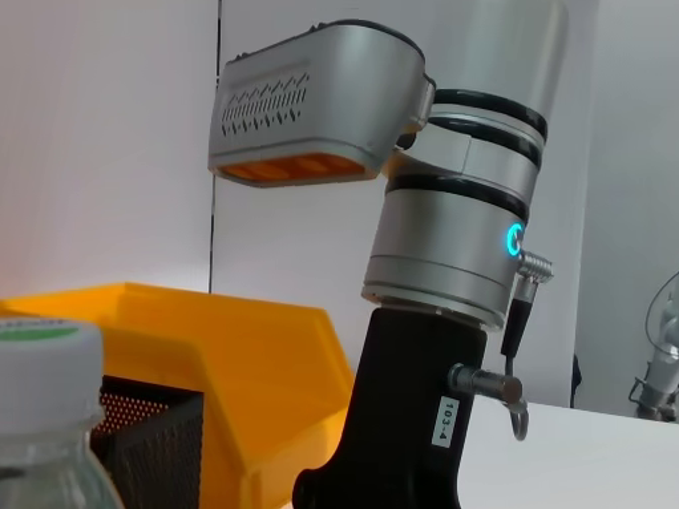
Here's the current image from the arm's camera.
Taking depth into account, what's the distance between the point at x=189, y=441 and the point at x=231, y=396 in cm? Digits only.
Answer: 20.0
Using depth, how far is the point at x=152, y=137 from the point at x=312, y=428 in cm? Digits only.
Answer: 41.6
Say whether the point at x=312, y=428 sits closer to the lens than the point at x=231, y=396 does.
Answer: Yes
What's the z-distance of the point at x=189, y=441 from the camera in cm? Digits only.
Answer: 36.4
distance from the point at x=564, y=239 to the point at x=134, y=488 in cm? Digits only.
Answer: 59.2
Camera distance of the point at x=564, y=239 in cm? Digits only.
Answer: 82.2
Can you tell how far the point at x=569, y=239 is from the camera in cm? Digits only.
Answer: 82.1
